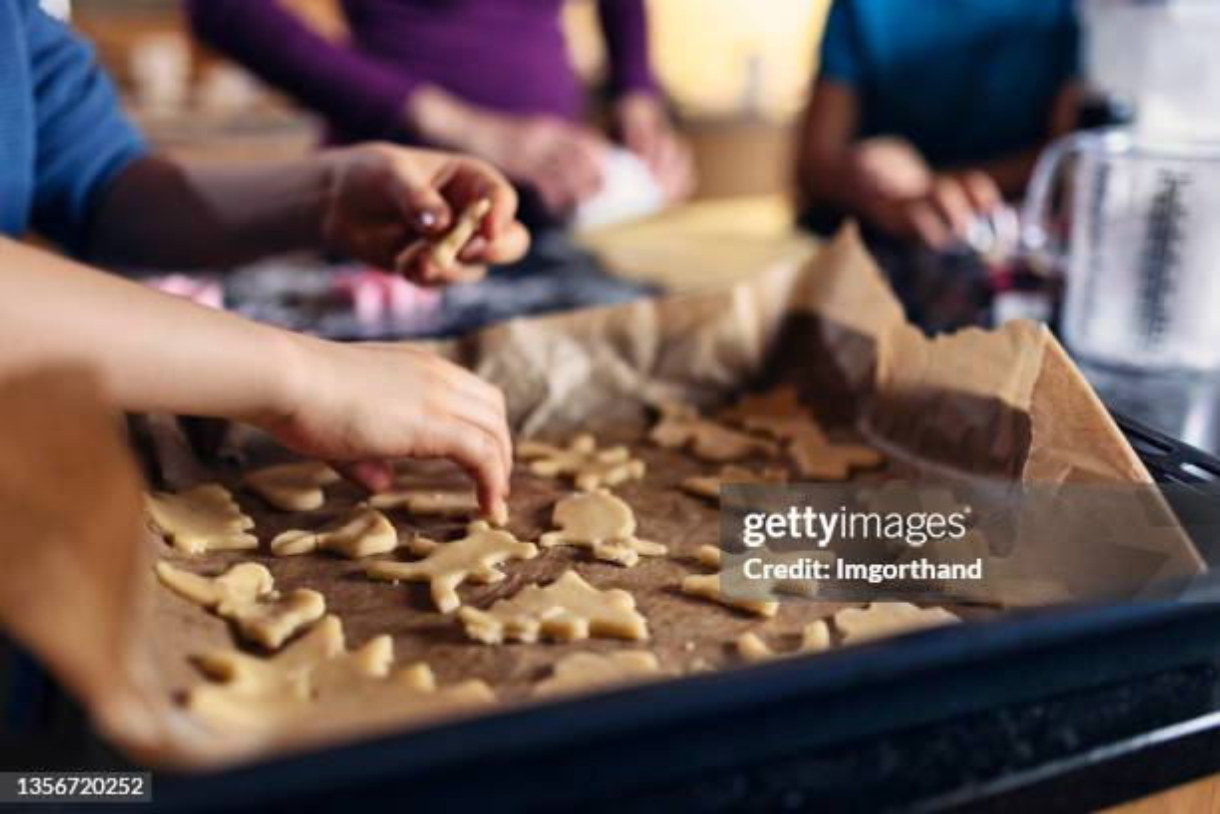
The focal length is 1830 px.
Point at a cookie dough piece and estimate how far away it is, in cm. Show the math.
Location: (321, 685)
Edges: (190, 693), (485, 685)
Apparent size = sqrt((485 - 190)^2 + (693 - 685)^2) = 295 px
True size: about 9.0 cm
Distance = focal length * true size / apparent size = 1830 * 9.0 / 295 = 55.8 cm
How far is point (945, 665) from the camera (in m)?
0.503
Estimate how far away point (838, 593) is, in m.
0.635
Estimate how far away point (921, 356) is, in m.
0.751
